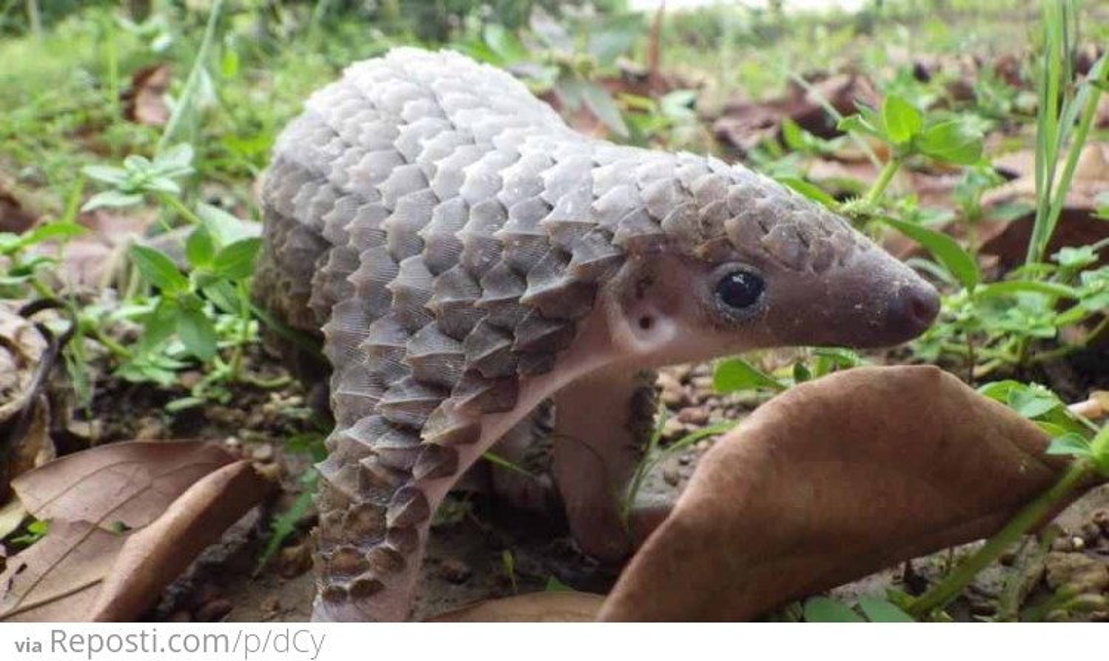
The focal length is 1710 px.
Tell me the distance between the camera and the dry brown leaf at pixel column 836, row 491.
~32.4 cm

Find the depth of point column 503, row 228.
~36.3 cm

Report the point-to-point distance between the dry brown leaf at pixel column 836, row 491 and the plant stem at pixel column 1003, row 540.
~4.3 cm

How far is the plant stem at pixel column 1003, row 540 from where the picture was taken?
~34.2 cm

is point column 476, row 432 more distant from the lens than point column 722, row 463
yes

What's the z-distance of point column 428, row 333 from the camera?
~36.4 cm

